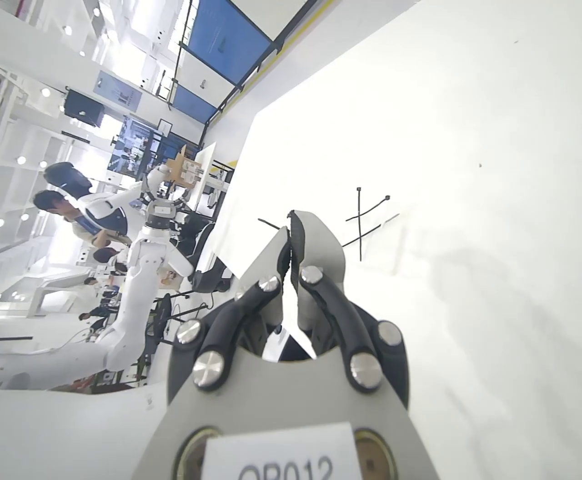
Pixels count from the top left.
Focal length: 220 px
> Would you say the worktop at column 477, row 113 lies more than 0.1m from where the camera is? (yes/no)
yes
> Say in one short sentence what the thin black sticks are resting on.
The thin black sticks are on the white table.
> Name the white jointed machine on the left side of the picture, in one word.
robot
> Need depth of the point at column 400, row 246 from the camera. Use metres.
0.245
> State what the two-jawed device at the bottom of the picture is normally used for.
gripping and picking up objects
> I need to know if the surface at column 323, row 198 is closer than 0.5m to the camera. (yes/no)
yes
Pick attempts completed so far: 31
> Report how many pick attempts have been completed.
31 pick attempts
